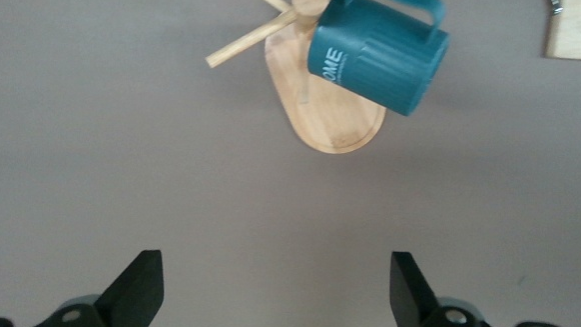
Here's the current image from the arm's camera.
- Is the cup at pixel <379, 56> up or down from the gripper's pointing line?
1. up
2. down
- 1
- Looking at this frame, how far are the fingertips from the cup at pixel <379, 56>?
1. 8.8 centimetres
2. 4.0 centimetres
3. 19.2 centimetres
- 3
